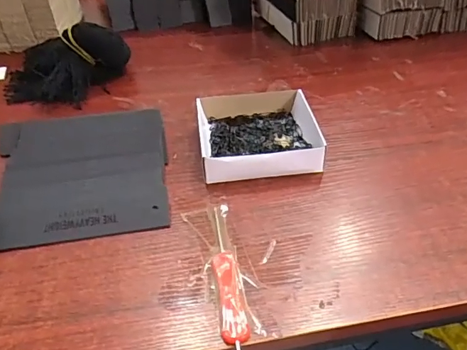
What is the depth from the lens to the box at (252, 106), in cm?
39.7
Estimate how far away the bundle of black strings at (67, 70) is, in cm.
47.4
